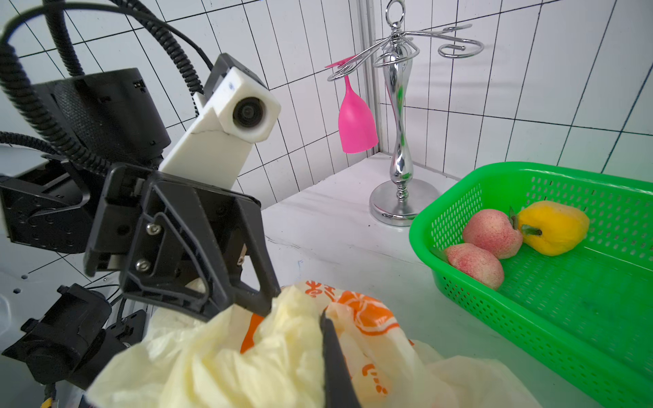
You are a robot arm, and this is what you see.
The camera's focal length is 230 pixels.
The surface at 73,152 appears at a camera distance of 129 mm.
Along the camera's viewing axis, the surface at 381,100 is 706 mm out.
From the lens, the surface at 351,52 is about 650 mm away.
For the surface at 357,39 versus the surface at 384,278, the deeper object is the surface at 357,39.
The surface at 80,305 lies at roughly 331 mm from the camera.
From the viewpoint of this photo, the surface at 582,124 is 344 mm away.
